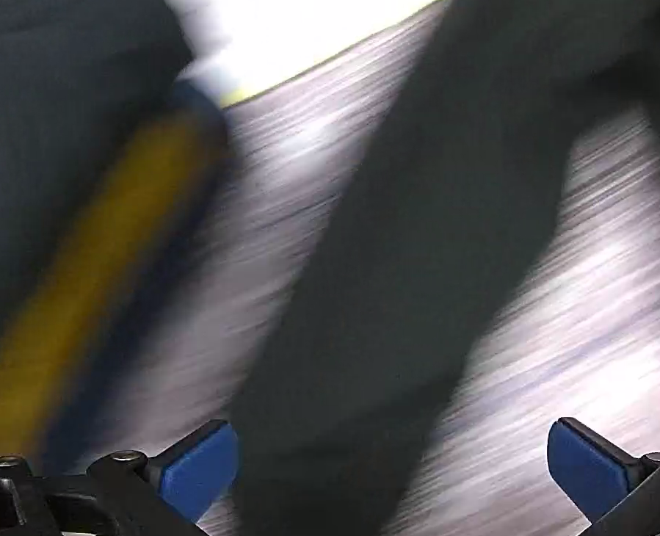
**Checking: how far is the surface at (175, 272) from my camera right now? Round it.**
I'd estimate 13 inches.

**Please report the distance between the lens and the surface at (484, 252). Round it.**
Roughly 12 inches.

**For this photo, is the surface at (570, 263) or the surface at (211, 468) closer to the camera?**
The nearer one is the surface at (211, 468).

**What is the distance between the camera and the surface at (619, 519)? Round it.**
3 inches.

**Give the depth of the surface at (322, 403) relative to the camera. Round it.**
It's roughly 12 inches from the lens.

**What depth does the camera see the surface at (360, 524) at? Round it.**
11 inches, roughly.

